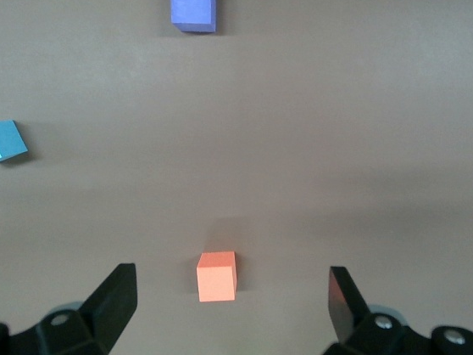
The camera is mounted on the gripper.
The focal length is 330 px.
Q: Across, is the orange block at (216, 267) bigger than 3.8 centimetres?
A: Yes.
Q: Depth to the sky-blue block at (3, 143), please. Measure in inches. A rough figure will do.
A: 21 inches.
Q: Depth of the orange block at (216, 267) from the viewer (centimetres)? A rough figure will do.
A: 56 centimetres.
